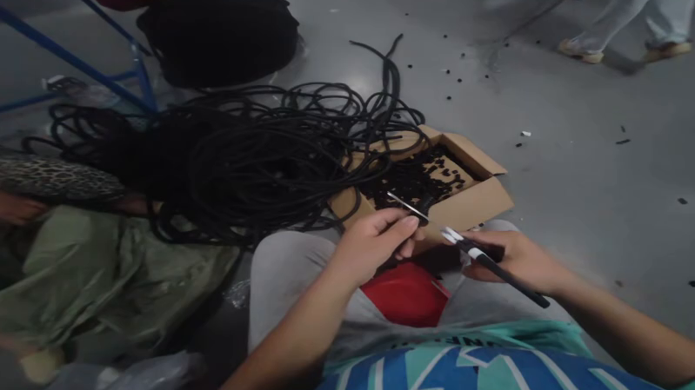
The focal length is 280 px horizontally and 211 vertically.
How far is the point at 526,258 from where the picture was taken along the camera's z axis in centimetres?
23.6

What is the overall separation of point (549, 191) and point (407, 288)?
2.881ft

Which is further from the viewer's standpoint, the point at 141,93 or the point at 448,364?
the point at 141,93

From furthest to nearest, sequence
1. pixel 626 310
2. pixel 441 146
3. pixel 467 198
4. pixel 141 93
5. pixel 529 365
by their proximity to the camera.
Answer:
pixel 141 93 > pixel 441 146 > pixel 467 198 > pixel 626 310 > pixel 529 365

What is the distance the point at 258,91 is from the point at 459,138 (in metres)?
1.145

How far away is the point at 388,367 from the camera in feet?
0.670

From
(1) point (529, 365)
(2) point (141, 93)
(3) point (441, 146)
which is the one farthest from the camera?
(2) point (141, 93)

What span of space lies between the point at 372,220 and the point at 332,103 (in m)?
1.240

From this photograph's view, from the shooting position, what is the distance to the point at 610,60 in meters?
1.129

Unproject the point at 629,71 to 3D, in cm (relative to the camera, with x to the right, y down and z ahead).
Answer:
(143.5, -84.0, 110.8)

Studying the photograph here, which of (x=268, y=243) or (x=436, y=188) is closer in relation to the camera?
(x=268, y=243)

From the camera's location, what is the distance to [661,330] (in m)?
0.198

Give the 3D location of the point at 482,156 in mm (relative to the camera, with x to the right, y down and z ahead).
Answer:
(515, -193, 970)

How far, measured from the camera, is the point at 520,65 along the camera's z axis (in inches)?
48.21

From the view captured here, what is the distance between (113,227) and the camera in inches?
38.20

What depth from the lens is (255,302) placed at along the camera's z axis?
17.91 inches

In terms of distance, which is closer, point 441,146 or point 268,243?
point 268,243

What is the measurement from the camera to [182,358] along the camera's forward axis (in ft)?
1.362

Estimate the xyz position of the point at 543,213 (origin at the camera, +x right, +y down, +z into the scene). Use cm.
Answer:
(75.5, 10.1, 95.2)

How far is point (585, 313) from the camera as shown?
22.1 centimetres

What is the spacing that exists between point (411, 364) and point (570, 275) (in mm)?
167

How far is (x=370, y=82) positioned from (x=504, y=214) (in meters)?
1.063

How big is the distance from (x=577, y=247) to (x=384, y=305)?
865 mm
